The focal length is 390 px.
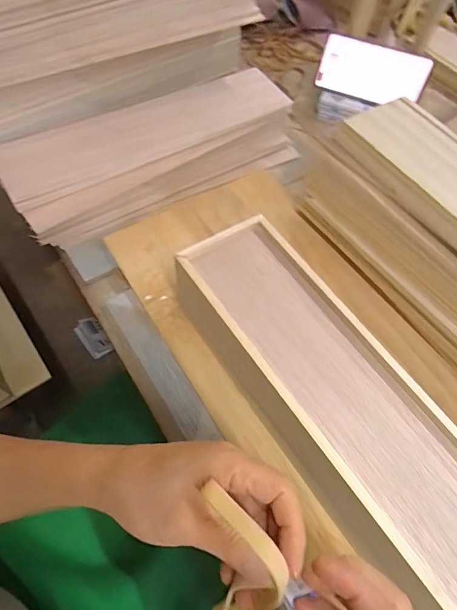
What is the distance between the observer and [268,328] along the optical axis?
344 mm

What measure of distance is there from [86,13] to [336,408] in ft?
1.483

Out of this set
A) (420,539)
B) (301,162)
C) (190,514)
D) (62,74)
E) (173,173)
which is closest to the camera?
(190,514)

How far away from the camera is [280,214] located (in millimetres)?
570

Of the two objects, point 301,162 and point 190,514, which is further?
point 301,162

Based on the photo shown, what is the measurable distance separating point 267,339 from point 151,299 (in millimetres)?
170

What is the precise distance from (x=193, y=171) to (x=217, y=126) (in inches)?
2.56

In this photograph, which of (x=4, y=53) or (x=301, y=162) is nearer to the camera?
(x=4, y=53)

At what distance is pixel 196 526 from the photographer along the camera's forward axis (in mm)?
214

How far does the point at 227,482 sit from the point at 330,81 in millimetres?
636

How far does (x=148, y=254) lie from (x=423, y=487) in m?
0.369

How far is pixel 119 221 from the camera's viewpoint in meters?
0.507

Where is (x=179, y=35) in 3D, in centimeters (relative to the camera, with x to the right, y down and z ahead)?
(-5.9, -32.7, 47.1)

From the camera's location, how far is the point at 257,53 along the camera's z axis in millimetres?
731

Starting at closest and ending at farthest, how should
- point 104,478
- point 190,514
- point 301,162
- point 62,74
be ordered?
point 190,514
point 104,478
point 62,74
point 301,162

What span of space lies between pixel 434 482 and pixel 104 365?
0.981 meters

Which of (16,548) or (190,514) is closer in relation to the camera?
(190,514)

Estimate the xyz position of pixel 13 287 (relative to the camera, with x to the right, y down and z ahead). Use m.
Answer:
(-0.675, -0.056, 1.218)

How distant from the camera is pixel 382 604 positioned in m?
0.194

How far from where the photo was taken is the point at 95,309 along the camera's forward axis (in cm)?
46.6

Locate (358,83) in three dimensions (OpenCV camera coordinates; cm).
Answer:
(20.6, -35.1, 61.6)

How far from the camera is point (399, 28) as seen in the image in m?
0.792

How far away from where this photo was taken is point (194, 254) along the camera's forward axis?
370 millimetres
